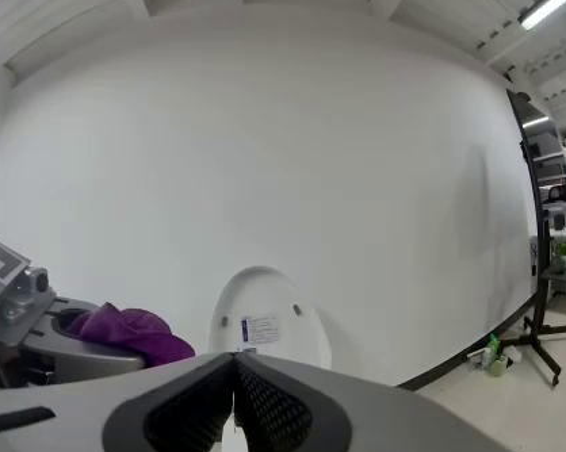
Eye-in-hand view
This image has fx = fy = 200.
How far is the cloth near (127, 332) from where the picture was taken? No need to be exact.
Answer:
12 cm
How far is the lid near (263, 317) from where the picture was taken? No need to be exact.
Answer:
68 cm
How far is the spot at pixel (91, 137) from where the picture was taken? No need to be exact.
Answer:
69 cm
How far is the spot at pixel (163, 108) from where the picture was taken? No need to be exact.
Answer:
80 cm
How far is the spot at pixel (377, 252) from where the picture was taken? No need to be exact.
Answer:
100 cm
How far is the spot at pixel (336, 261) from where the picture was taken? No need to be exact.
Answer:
94 cm
